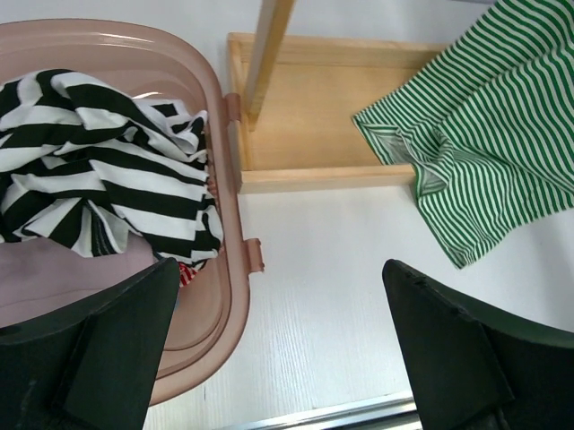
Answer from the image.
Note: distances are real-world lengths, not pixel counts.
Prompt: Work out how far the spot at pixel (392, 267) is from the spot at pixel (271, 318).
Response: 355 millimetres.

Prompt: Give me the range from the camera to the spot at pixel (294, 203).
Response: 517 millimetres.

Prompt: Straight-line distance, the spot at pixel (525, 304) to the spot at pixel (505, 237)?
Response: 111 millimetres.

Prompt: What's the range from the camera to the spot at pixel (392, 267)?
Response: 138 millimetres.

Prompt: Let me know the depth of the spot at pixel (525, 304).
Response: 561 millimetres.

